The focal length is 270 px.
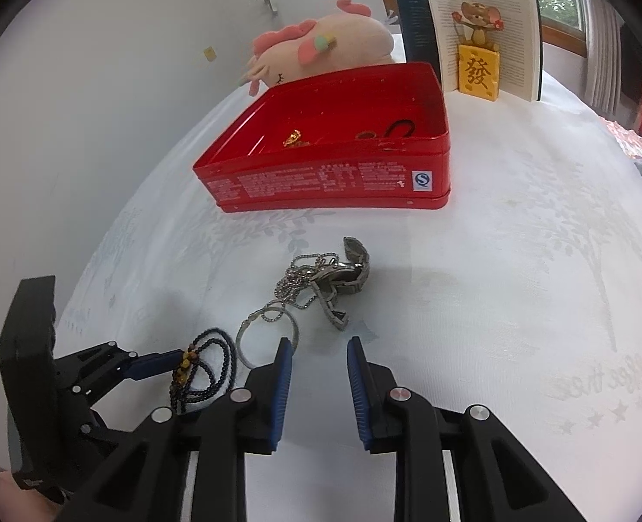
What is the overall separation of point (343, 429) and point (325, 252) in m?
0.133

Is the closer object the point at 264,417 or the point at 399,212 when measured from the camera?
the point at 264,417

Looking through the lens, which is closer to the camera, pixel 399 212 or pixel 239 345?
pixel 239 345

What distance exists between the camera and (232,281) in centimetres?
22.7

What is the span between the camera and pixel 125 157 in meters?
0.924

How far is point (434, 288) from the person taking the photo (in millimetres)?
167

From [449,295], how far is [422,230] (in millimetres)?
60

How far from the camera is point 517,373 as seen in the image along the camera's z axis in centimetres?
11.6

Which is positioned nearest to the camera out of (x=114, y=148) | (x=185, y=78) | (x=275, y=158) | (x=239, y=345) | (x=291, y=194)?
(x=239, y=345)

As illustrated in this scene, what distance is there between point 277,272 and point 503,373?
0.601ft

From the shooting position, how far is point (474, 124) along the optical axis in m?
0.265

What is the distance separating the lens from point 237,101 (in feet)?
2.032

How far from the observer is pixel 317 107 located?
377mm

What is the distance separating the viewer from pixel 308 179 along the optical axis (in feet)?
0.719

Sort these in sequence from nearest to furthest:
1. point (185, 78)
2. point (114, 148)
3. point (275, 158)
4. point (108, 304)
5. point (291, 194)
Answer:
point (275, 158)
point (291, 194)
point (108, 304)
point (114, 148)
point (185, 78)

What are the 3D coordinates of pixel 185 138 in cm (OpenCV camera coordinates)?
(-35.8, -33.0, 58.5)

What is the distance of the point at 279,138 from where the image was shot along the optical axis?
0.368 m

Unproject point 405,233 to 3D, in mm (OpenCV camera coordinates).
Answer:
(66, -22, 200)

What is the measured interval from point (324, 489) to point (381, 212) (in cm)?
21.1

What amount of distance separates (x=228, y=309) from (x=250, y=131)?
0.838 ft

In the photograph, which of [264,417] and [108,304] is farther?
[108,304]

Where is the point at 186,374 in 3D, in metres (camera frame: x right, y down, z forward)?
(-0.112, 0.092, 0.184)

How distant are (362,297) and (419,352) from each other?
55mm
